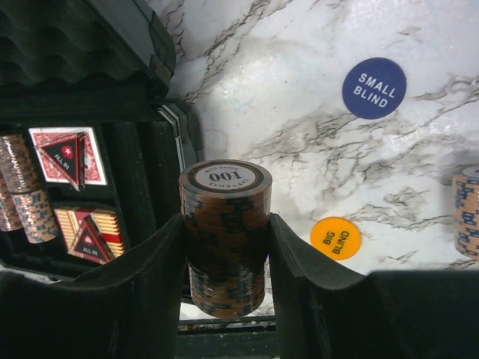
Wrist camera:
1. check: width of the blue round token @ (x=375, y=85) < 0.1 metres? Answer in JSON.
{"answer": true}
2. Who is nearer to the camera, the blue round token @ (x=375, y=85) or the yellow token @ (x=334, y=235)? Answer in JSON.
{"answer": "blue round token"}
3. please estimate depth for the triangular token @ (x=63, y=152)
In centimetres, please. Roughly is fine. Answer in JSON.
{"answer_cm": 31}
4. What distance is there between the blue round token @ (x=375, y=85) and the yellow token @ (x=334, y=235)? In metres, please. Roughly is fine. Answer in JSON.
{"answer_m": 0.15}
